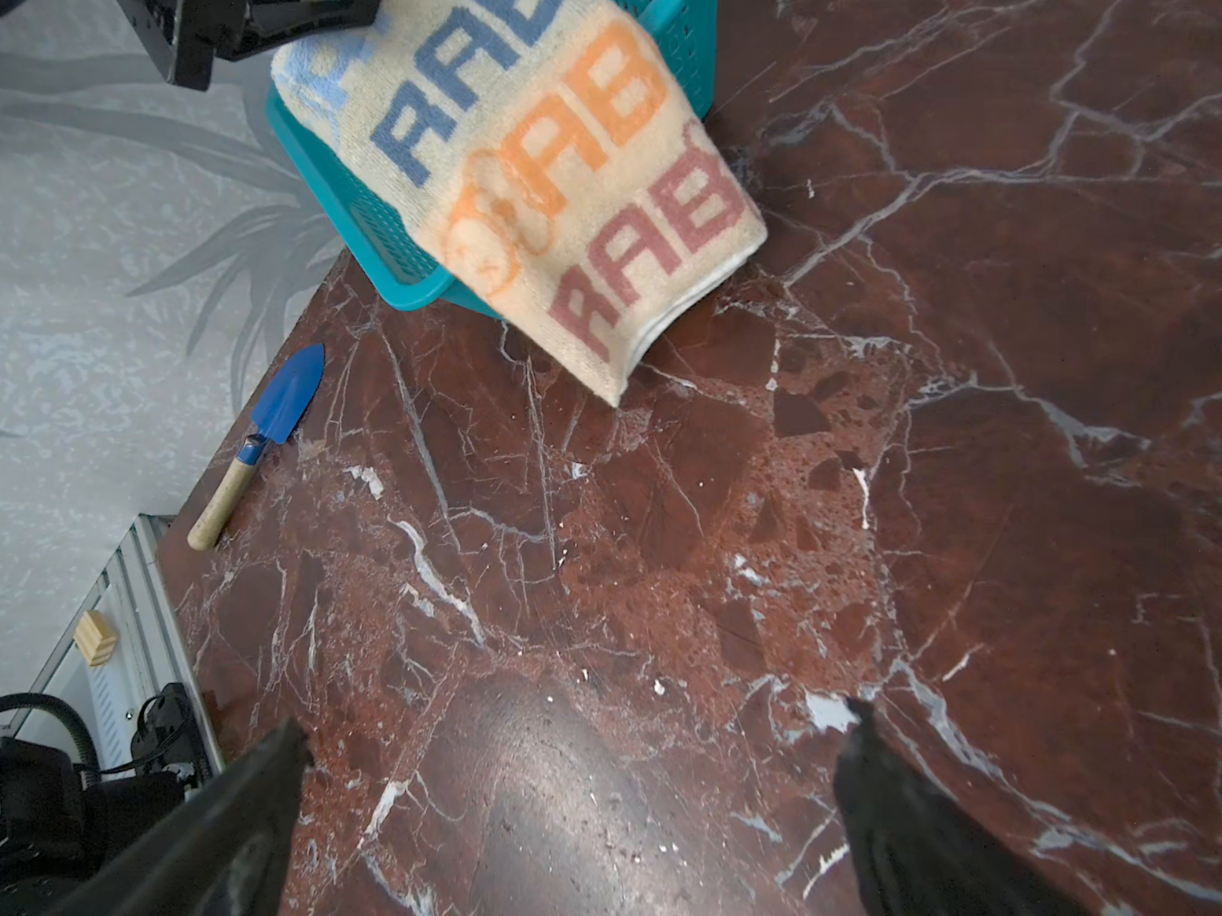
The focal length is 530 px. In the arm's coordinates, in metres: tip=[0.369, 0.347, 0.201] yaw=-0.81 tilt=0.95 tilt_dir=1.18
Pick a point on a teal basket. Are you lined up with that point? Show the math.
Teal basket: at (683, 13)
Going straight down, the gripper lands at: (760, 699)
Offset right in the image ≈ 0.024 m (measured in the arm's xy plane; from this camera angle, the point appears left of the landing spot)
Offset up in the image ≈ 0.293 m
Image right, in the arm's axes = (cos(yaw), sin(yaw)) = (cos(-0.81), sin(-0.81)) = (0.689, -0.724)
Image up, in the arm's axes = (-sin(yaw), cos(yaw)) = (0.724, 0.689)
Move = offset right · image right + offset up · image up = 0.024 · (0.689, -0.724) + 0.293 · (0.724, 0.689) = (0.229, 0.185) m
New position = tip + move = (0.369, 0.347) + (0.229, 0.185) = (0.598, 0.532) m
Distance to move = √(0.229² + 0.185²) = 0.294 m
Lined up (within 0.02 m)? 0.294 ≥ 0.02, so no
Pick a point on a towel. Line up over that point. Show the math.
Towel: at (505, 108)
Going straight down, the gripper lands at: (760, 699)
Offset right in the image ≈ -0.056 m
Offset up in the image ≈ 0.244 m
Image right, in the arm's axes = (cos(yaw), sin(yaw)) = (cos(-0.81), sin(-0.81)) = (0.689, -0.724)
Image up, in the arm's axes = (-sin(yaw), cos(yaw)) = (0.724, 0.689)
Move = offset right · image right + offset up · image up = -0.056 · (0.689, -0.724) + 0.244 · (0.724, 0.689) = (0.138, 0.209) m
New position = tip + move = (0.369, 0.347) + (0.138, 0.209) = (0.507, 0.556) m
Distance to move = √(0.138² + 0.209²) = 0.250 m
Lined up before the move (within 0.02 m)? 0.250 ≥ 0.02, so no
